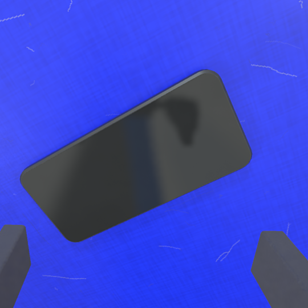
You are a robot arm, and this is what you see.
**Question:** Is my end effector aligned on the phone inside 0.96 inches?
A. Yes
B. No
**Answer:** A. Yes

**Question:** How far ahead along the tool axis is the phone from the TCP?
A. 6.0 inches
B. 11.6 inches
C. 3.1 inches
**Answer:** C. 3.1 inches

